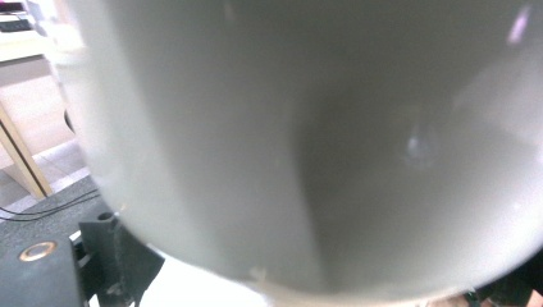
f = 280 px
- Out of the surface at (50, 192) and the surface at (40, 79), which one is the farther away? Reply in plain English.
- Between the surface at (50, 192) and the surface at (40, 79), the one lying at greater depth is the surface at (50, 192).
- From where this photo was taken, how far away is the surface at (48, 97)? Reply in plain English.
- The image puts the surface at (48, 97) at a depth of 1.28 m.
- Which would the camera see as farther away: the surface at (39, 73) or the surface at (58, 172)? Reply in plain English.
- Depth comparison of the surface at (39, 73) and the surface at (58, 172): the farther is the surface at (58, 172).
- Quick check: how far is the surface at (48, 97) from the surface at (39, 73)? Reply in plain English.
- distance from the surface at (48, 97) to the surface at (39, 73) is roughly 0.11 m
- Could you estimate how far the surface at (68, 170) is from the camera? Reply in plain English.
- The image puts the surface at (68, 170) at a depth of 1.54 m.
- Give me the depth of the surface at (37, 140). Reply in plain English.
- The camera is separated from the surface at (37, 140) by 1.30 m.
